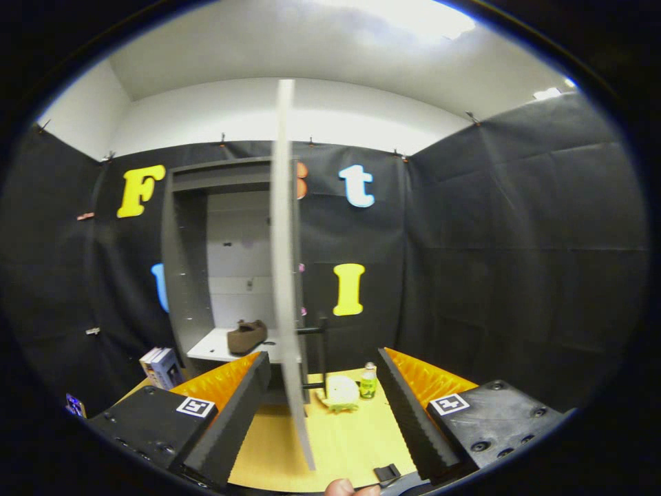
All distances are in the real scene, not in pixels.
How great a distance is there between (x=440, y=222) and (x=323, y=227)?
1.918 feet

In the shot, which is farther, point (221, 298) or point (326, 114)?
point (326, 114)

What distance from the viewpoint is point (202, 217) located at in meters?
0.718

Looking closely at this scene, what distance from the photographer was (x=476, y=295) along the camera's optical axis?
2.578 ft

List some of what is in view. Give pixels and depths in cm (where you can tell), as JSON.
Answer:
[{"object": "brown shoe", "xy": [246, 335], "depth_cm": 57.5}, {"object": "small green bottle", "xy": [368, 382], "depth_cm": 66.5}, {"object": "white shelf", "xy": [207, 347], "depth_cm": 53.1}, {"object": "wooden table", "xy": [354, 441]}, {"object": "grey shoe cabinet", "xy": [184, 276], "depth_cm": 55.9}]

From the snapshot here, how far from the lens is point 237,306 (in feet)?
2.522

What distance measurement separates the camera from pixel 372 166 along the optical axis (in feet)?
3.996

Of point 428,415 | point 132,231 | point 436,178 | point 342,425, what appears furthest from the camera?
point 436,178

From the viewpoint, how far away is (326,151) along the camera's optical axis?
1153 mm

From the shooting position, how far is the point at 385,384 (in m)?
0.110

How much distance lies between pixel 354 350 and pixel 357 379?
0.343 metres

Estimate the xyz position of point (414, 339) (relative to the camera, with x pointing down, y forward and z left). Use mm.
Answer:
(584, 1114, -480)

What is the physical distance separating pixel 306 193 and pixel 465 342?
1.114 metres

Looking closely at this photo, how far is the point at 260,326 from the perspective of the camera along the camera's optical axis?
0.679 metres

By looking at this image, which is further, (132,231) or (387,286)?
(387,286)

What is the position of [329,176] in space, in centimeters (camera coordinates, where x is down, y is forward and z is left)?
(-43.2, 113.8, 0.4)

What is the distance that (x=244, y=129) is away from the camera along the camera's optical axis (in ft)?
3.338

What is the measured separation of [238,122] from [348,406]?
5.231ft
